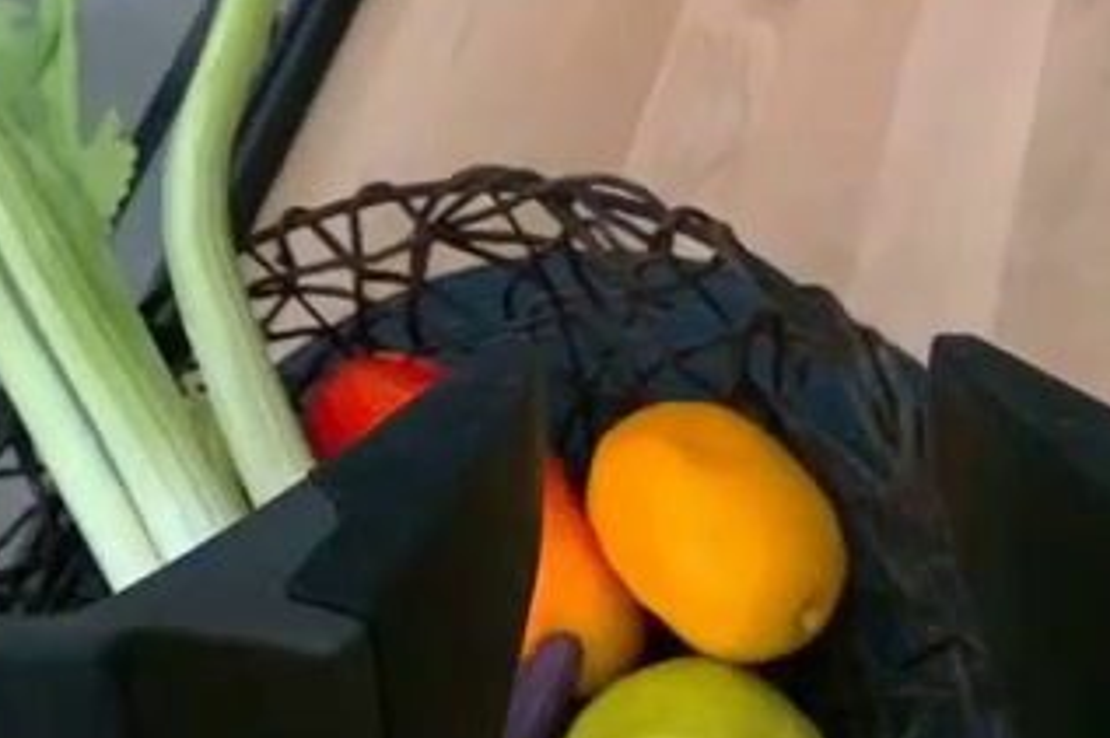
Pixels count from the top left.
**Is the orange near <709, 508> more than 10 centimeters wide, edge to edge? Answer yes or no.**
No

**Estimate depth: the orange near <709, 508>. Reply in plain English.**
Close to 28.2 centimeters.

